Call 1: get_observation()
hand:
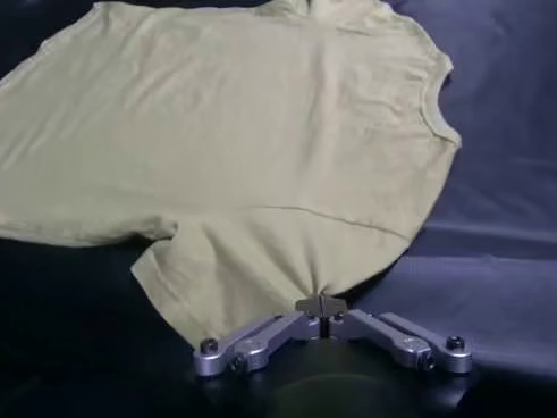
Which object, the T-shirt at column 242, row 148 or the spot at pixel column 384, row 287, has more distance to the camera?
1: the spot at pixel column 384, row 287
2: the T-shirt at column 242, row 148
2
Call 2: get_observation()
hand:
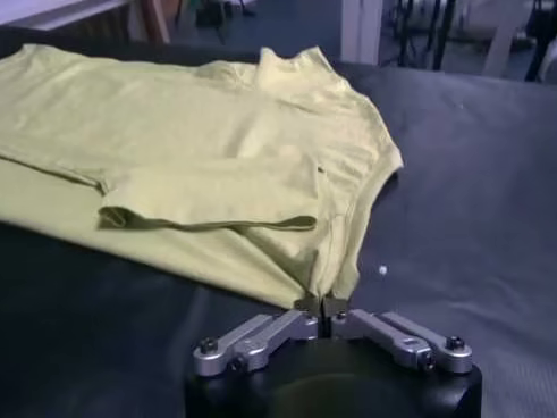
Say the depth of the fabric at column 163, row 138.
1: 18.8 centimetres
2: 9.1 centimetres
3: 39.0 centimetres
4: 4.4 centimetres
3
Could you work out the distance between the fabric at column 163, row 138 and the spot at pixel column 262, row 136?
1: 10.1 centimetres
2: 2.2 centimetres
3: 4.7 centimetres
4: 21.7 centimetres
1
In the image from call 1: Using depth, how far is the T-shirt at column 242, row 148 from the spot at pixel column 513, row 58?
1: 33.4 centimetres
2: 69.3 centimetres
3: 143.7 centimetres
1
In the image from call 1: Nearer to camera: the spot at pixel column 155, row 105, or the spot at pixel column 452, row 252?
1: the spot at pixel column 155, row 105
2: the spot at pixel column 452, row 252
2
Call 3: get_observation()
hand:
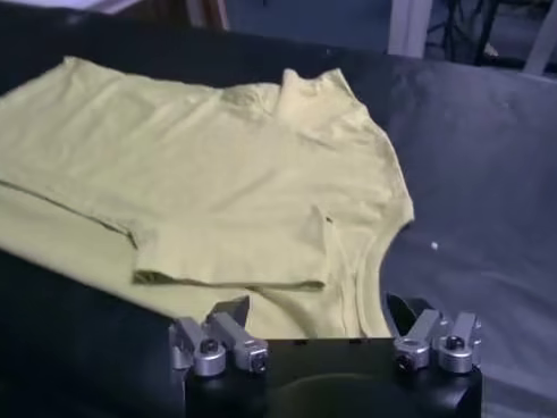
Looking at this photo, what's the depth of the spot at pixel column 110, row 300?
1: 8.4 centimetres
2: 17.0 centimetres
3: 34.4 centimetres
3
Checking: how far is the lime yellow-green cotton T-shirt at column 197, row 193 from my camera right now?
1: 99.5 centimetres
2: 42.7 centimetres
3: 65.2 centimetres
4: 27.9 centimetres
2
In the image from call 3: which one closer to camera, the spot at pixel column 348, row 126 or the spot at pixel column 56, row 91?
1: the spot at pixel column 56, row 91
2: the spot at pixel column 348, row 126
2
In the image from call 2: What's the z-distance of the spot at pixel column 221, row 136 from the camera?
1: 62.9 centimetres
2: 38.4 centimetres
2
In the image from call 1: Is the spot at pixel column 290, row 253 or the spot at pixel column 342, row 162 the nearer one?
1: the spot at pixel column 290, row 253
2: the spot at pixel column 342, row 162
1
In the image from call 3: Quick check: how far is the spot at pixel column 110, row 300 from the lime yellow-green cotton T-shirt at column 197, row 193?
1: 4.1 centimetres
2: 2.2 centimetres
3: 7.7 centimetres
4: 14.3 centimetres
4
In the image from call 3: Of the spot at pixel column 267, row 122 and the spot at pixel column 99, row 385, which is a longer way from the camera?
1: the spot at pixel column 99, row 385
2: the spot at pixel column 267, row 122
2
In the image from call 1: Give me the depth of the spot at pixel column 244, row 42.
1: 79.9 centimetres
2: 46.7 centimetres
2
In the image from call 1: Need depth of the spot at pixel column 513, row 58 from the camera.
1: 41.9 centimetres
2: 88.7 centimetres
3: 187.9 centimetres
1
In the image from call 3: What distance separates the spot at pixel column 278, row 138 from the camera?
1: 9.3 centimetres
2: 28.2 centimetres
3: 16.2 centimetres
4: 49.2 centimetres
4
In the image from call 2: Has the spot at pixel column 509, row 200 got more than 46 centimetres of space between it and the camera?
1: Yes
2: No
2
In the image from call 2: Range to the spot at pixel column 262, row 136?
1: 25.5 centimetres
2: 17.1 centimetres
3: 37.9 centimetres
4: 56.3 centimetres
3
